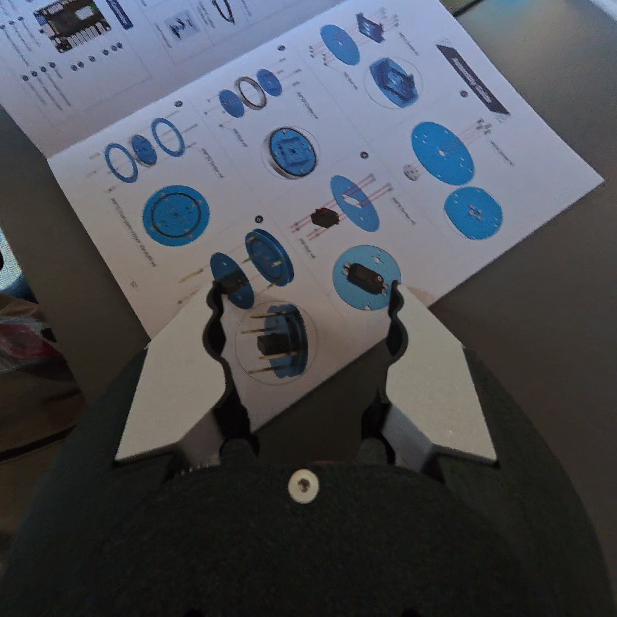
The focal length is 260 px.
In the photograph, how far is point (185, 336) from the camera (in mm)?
93

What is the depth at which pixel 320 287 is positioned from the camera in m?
0.15

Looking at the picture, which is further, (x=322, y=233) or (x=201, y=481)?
(x=322, y=233)

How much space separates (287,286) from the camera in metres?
0.15

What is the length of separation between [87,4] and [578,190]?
0.36 meters

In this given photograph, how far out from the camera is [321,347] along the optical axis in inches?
5.69

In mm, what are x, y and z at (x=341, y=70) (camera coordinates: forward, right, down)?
(180, 23, -165)

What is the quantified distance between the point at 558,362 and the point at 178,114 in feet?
0.91

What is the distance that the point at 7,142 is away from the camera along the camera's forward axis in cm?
16.6

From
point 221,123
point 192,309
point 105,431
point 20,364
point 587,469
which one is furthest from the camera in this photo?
point 20,364

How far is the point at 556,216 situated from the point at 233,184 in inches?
7.98

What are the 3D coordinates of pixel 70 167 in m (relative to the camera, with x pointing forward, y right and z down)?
(0.163, -0.150, -0.089)

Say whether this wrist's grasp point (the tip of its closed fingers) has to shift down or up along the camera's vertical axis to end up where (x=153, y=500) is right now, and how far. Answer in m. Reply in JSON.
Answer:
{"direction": "down", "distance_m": 0.051}

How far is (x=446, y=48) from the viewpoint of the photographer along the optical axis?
18.5 centimetres

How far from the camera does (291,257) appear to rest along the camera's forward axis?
15.4 centimetres

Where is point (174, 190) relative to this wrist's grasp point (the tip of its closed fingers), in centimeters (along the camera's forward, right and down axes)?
(0.9, -8.3, -5.9)

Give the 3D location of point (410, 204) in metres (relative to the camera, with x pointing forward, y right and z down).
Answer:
(0.162, 0.064, -0.065)

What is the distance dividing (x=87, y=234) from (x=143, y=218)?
0.111 ft

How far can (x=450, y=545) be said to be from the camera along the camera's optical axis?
43 millimetres

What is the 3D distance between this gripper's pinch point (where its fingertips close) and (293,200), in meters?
0.05

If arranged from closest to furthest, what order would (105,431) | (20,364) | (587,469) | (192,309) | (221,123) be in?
(105,431) → (192,309) → (587,469) → (221,123) → (20,364)

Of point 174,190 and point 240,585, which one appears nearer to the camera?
point 240,585

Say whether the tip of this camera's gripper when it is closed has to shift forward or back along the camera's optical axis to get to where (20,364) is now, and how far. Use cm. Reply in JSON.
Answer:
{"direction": "forward", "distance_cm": 7.6}

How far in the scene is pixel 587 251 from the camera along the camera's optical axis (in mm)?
157

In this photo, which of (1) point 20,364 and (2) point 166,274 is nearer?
(2) point 166,274

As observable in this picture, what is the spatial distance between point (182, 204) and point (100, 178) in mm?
56

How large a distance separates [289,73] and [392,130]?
3.23 inches
